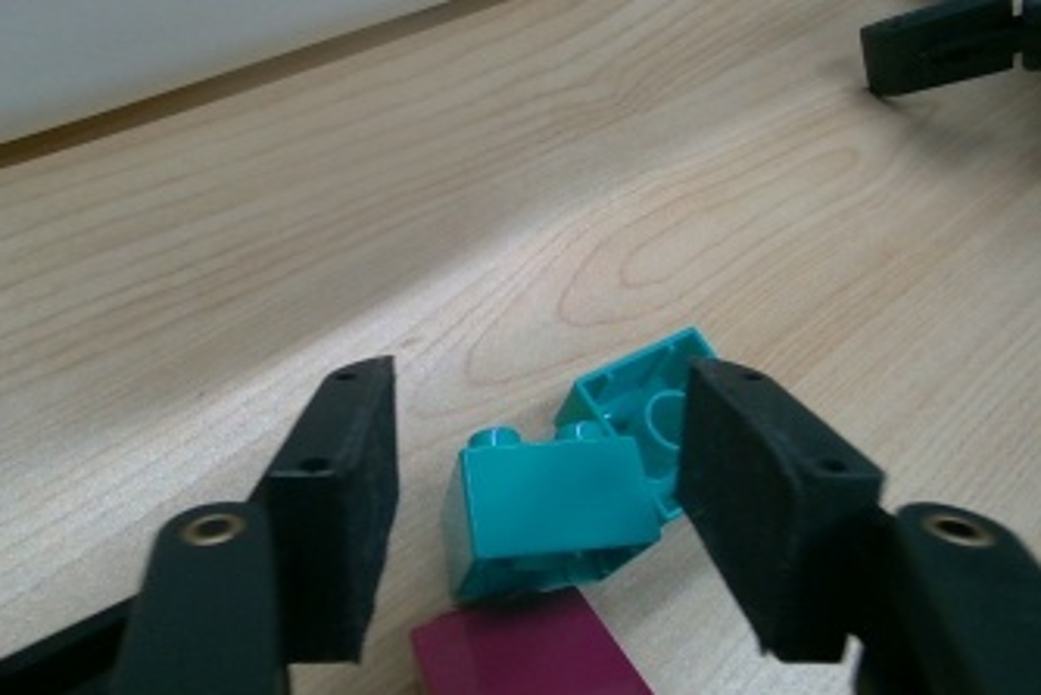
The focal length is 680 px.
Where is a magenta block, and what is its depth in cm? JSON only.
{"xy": [531, 684], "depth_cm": 10.3}
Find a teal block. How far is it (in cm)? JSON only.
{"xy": [546, 515], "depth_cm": 10.9}
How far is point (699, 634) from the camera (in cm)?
13.5
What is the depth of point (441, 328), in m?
0.160
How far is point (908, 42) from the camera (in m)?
0.211
